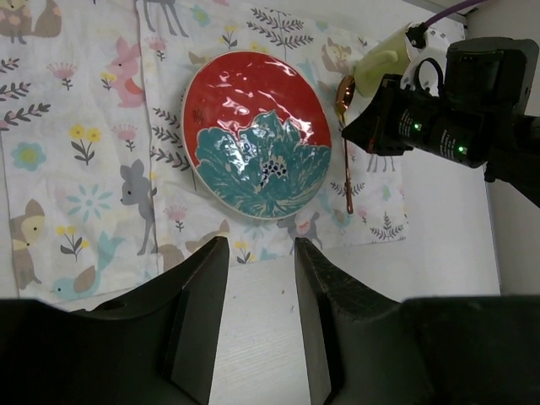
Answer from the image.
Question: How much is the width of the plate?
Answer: 0.211 metres

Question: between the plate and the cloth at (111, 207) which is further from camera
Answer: The plate

